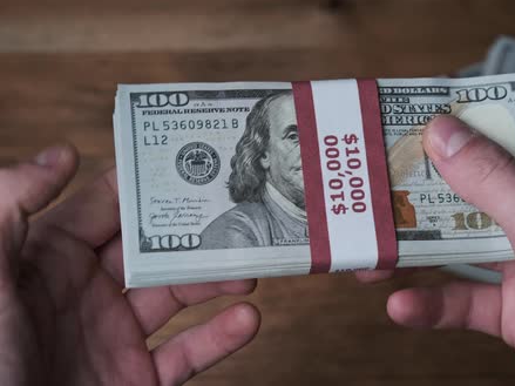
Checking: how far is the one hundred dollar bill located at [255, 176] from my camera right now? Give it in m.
0.427 metres.

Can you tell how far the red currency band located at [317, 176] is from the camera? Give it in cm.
42.5 centimetres.

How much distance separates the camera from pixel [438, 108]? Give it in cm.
44.0 centimetres.

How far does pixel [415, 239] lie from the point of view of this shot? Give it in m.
0.427 metres.

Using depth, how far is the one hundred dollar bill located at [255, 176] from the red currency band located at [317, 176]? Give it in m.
0.023 metres.

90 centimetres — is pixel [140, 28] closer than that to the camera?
Yes.

